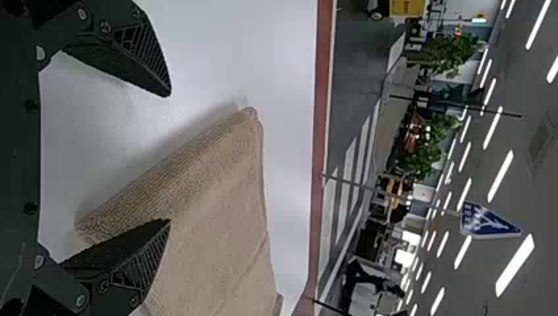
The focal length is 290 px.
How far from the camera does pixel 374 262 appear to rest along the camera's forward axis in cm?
853.3

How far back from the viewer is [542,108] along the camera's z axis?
186.08 inches

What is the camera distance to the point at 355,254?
8970 millimetres

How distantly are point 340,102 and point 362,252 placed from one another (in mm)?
6779

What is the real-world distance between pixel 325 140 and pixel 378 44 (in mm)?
2433

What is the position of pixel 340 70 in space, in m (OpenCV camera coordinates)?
(0.710, -1.006, 3.314)

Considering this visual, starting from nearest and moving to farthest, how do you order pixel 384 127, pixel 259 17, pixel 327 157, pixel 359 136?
pixel 259 17 → pixel 327 157 → pixel 359 136 → pixel 384 127

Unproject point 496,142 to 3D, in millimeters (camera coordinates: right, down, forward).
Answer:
(5206, -334, 6750)

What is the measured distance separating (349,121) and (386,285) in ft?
18.690

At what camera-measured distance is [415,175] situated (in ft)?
32.288

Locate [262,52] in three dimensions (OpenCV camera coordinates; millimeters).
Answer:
(-18, -116, 314)

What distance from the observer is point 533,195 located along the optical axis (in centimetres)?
417.5

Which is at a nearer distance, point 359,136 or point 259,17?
point 259,17

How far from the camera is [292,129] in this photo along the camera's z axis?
426mm

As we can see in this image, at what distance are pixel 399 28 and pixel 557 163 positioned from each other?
12.878 ft

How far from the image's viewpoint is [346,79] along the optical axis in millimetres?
3647

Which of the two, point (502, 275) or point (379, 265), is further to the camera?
point (379, 265)

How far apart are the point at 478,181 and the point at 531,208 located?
3637 millimetres

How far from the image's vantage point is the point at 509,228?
8.677 ft

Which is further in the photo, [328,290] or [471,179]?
[471,179]

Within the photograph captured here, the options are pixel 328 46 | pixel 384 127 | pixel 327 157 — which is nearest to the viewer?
pixel 328 46

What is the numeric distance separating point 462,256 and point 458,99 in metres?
4.022

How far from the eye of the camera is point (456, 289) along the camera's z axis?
6.784 meters
